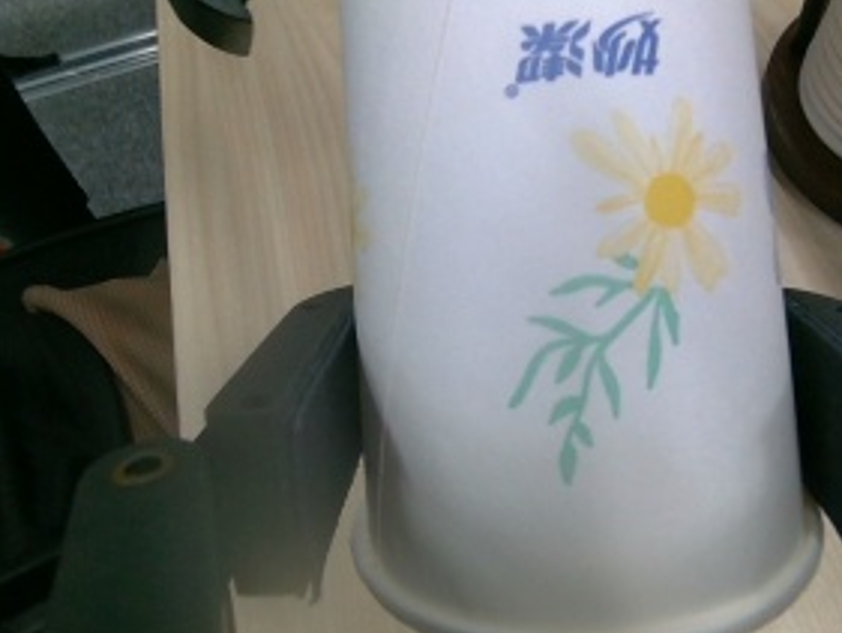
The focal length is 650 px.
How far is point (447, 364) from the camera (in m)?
0.062
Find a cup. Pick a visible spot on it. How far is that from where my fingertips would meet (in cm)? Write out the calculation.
Where the fingertips would meet: pixel (562, 328), depth ≈ 11.2 cm
Cup: pixel (567, 277), depth ≈ 6.0 cm
Ahead = object depth - fingertip depth = 6.0 - 11.2 = -5.2 cm
Right of the fingertips ≈ -0.4 cm
Down from the fingertips ≈ -0.8 cm
Distance = √(ahead² + right² + down²) = √((-5.2)² + (-0.4)² + (-0.8)²) = 5.3 cm
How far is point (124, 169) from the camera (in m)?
1.044
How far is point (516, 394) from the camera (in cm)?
6.0
